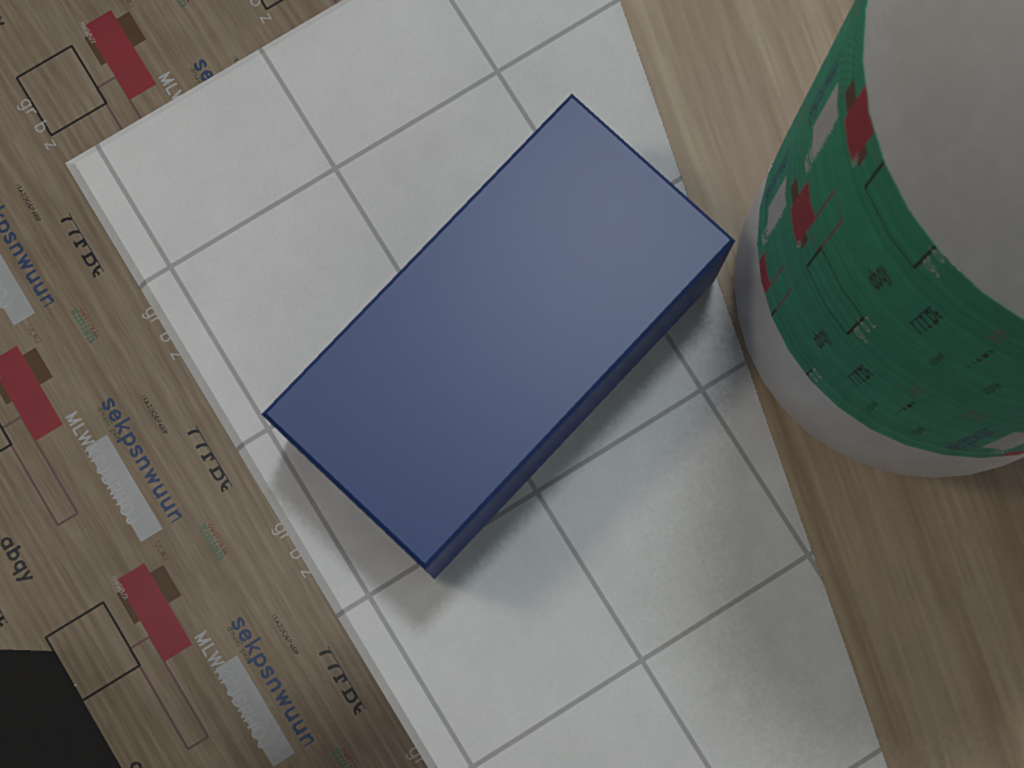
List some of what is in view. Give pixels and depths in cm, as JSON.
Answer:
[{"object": "block", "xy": [501, 335], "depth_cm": 36.8}]

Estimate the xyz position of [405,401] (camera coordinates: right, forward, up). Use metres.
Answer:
(-0.021, 0.366, -0.004)

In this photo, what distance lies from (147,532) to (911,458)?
85.4 centimetres

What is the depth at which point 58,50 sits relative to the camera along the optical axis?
4.002ft

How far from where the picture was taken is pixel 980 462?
377mm

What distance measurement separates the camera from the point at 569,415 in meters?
0.37

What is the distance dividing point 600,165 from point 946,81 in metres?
0.16

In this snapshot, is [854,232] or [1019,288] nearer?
[1019,288]

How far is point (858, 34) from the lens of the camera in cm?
26.5

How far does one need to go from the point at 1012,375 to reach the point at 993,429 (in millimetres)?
46

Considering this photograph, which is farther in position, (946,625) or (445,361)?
(946,625)

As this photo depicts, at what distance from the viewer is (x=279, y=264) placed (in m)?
0.41

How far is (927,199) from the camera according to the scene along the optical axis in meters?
0.25

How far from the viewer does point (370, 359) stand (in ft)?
1.21

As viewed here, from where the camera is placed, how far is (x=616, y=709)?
0.40 meters

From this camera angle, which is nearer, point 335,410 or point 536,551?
point 335,410

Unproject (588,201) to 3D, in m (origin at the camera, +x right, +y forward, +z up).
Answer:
(0.016, 0.372, 0.037)

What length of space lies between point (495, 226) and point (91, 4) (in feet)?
3.04
